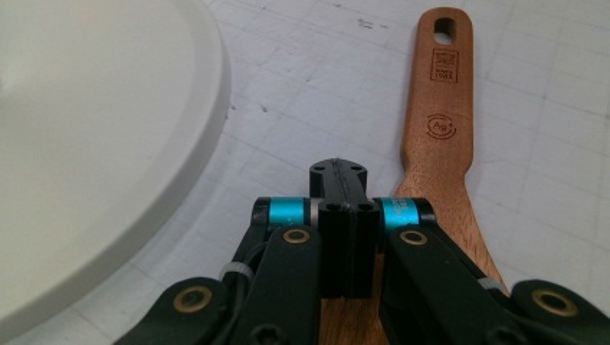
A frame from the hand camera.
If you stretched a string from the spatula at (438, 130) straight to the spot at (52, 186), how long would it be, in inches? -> Looks like 5.3 inches.
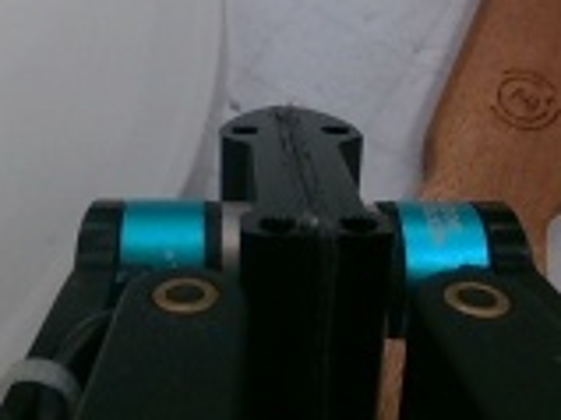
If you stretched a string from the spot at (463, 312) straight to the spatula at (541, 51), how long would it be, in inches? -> Looks like 3.1 inches.
